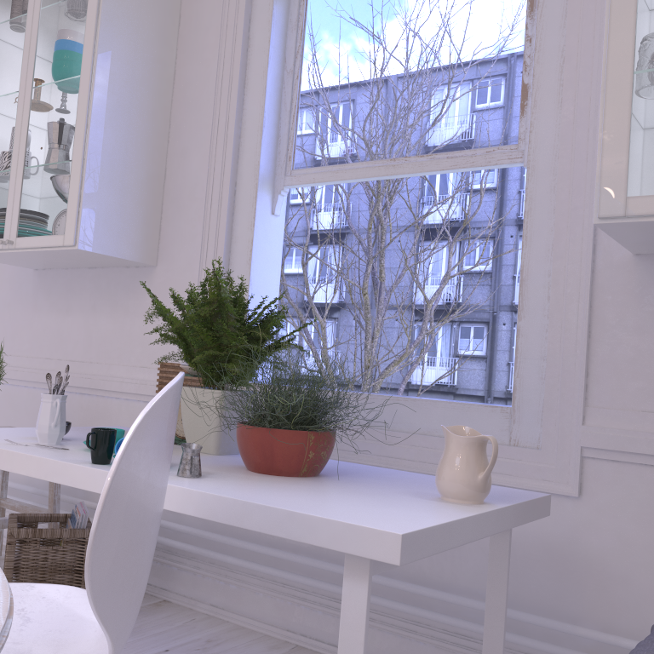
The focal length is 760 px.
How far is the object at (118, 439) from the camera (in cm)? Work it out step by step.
Endpoints: (86, 439), (125, 435)
True span ≈ 10.0 cm
Apparent span = √((125 − 86)² + (439 − 435)²) = 39 px
Distance from the camera = focal length × true span / apparent span = 760 × 10.0 / 39 = 194.9 cm
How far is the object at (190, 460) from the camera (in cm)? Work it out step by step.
Endpoints: (189, 442), (189, 477)
True span ≈ 7.4 cm
Apparent span = 477 − 442 = 35 px
Distance from the camera = focal length × true span / apparent span = 760 × 7.4 / 35 = 160.7 cm
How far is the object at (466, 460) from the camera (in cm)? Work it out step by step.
Endpoints: (466, 426), (466, 504)
True span ≈ 16.3 cm
Apparent span = 504 − 426 = 78 px
Distance from the camera = focal length × true span / apparent span = 760 × 16.3 / 78 = 158.8 cm
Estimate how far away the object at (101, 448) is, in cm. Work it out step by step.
Endpoints: (101, 427), (101, 464)
True span ≈ 8.3 cm
Apparent span = 464 − 427 = 37 px
Distance from the camera = focal length × true span / apparent span = 760 × 8.3 / 37 = 170.5 cm
